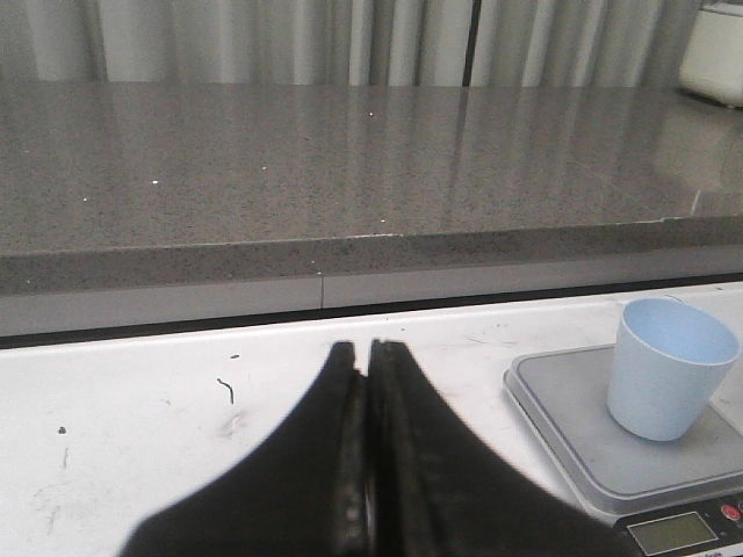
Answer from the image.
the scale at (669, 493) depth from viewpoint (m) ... 0.38
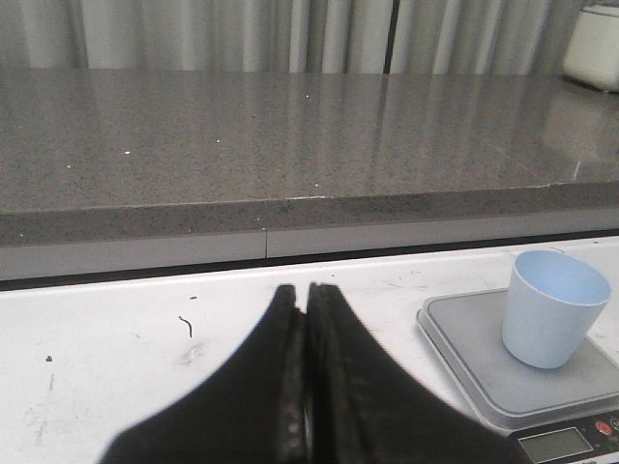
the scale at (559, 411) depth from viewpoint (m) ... 0.38
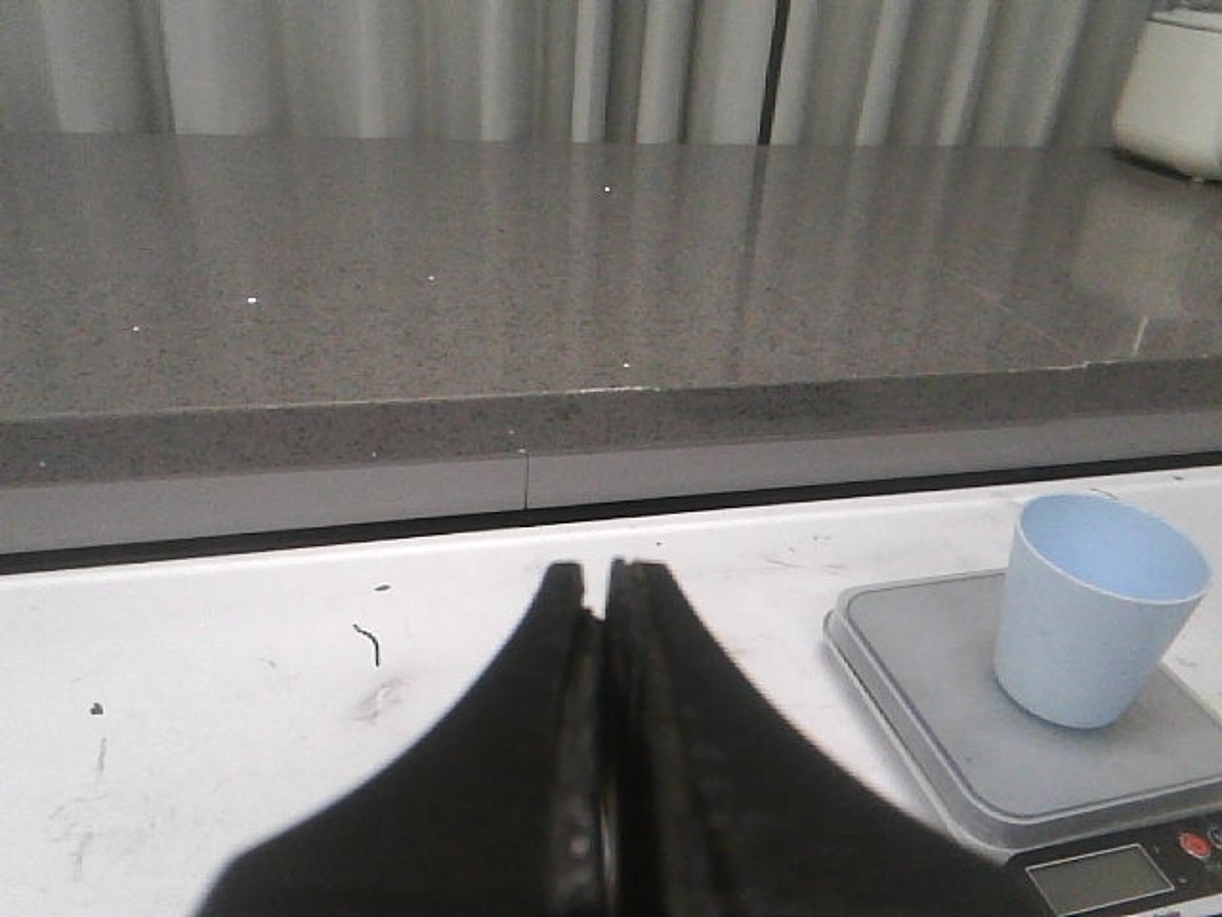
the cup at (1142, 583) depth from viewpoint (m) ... 0.40
